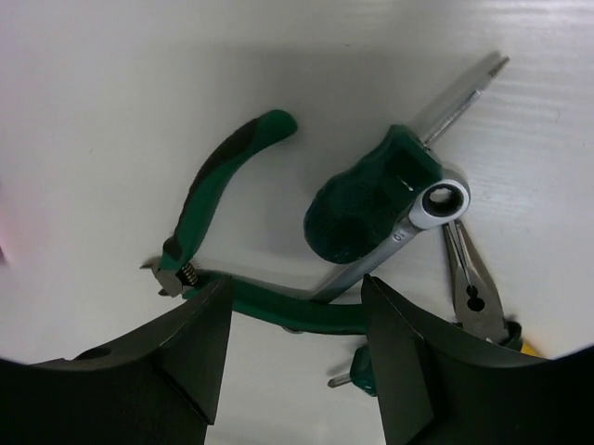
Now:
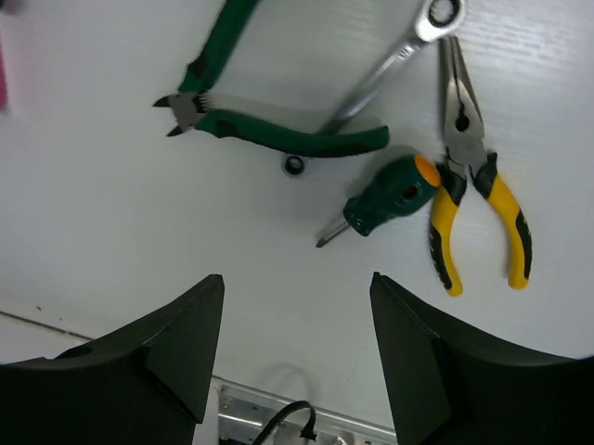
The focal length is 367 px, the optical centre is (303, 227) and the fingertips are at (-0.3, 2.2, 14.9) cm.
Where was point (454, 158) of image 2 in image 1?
[468, 331]
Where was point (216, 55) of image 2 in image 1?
[190, 240]
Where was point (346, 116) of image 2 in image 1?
[341, 287]
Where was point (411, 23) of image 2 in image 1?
[405, 213]
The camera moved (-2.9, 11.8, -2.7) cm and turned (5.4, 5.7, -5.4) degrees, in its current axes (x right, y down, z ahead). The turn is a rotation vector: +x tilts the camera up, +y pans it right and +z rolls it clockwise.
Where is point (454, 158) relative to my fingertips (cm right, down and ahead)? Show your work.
In image 1: (468, 331)
Lens distortion: small
With the camera's turn undone = (468, 331) rotated by (-5.4, -5.7, 5.4) degrees = (419, 378)
Disparity in y = 378 - 158 = 220 px
Pixels from centre = 378 - 227 = 151 px
Depth = (focal length * move down - pixels from centre * move ahead) / disparity = (367 * 11.8 - 151 * (-2.7)) / 220 = (4330.6 - (-407.7)) / 220 = 4738.3 / 220 = 21.5 cm
Right of the camera = (x - centre x) * depth / focal length = (454 - 303) * 21.5 / 367 = 8.8 cm
Down from the camera = (y - centre y) * depth / focal length = (158 - 227) * 21.5 / 367 = -4.0 cm
Offset = (right, down, depth) - fingertips = (8.8, -4.0, 21.5) - (-0.3, 2.2, 14.9) = (9.1, -6.2, 6.6) cm
Between the fingers? no
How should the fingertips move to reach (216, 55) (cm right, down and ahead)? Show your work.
In image 1: (190, 240)
Lens distortion: small
With the camera's turn undone = (190, 240) rotated by (-5.4, -5.7, 5.4) degrees = (145, 263)
Disparity in y = 263 - 55 = 208 px
Pixels from centre = 263 - 227 = 36 px
Depth = (focal length * move down - pixels from centre * move ahead) / disparity = (367 * 11.8 - 36 * (-2.7)) / 208 = (4330.6 - (-97.2)) / 208 = 4427.8 / 208 = 21.3 cm
Right of the camera = (x - centre x) * depth / focal length = (216 - 303) * 21.3 / 367 = -5.0 cm
Down from the camera = (y - centre y) * depth / focal length = (55 - 227) * 21.3 / 367 = -10.0 cm
Offset = (right, down, depth) - fingertips = (-5.0, -10.0, 21.3) - (-0.3, 2.2, 14.9) = (-4.7, -12.2, 6.4) cm
Between the fingers? no
